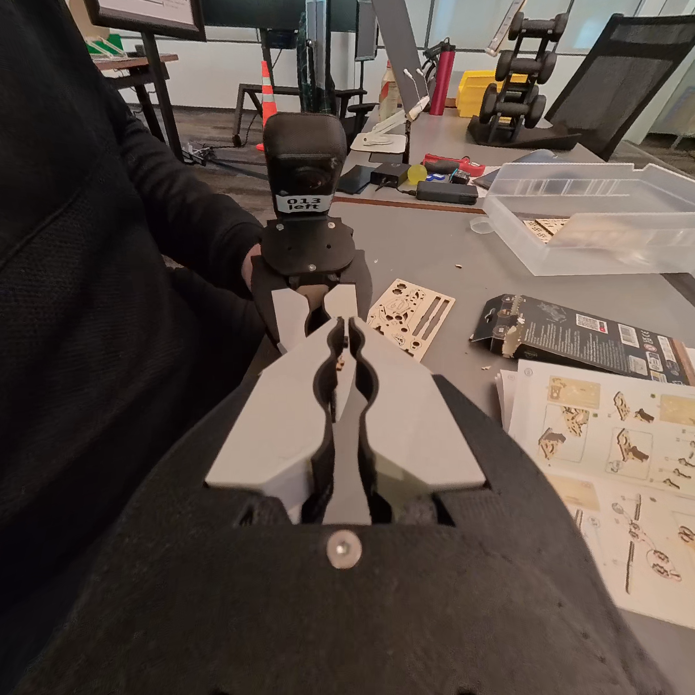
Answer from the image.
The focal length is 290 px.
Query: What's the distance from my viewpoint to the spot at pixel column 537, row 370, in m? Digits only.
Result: 0.255
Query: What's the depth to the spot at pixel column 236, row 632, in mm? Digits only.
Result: 41
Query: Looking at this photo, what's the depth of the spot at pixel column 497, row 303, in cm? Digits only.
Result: 37.8
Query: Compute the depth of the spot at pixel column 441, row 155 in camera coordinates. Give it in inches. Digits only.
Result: 35.1
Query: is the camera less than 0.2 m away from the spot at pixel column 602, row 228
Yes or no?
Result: no
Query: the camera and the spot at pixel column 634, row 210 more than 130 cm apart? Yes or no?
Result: no
